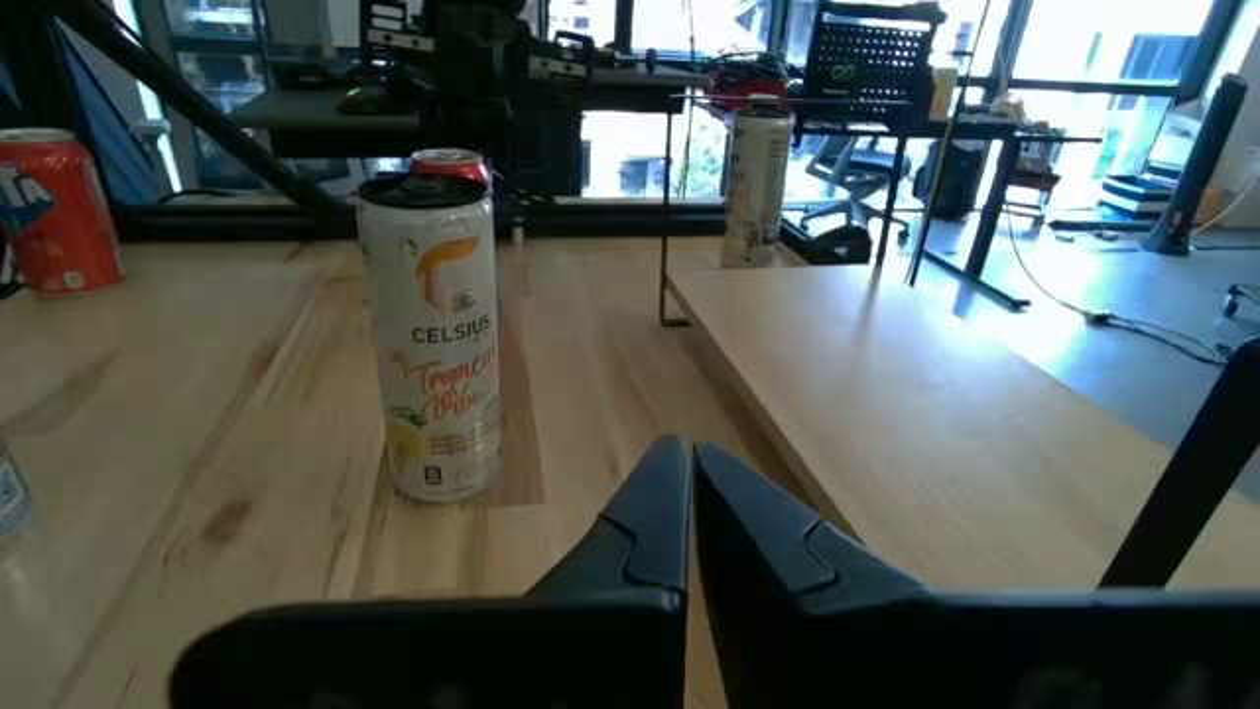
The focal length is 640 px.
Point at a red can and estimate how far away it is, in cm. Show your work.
Pixel: (54, 213)
Edge pixels: (27, 128), (77, 290)
Size in pixels = sqrt((77 - 27)**2 + (290 - 128)**2) = 170 px
Actual size ~ 12.3 cm
Distance from the camera = focal length * actual size / size in pixels = 640 * 12.3 / 170 = 46.3 cm
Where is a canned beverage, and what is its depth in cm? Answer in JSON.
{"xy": [14, 493], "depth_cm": 29.2}
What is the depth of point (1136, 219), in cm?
413.0
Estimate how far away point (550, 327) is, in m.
0.52
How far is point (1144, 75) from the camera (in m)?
4.09
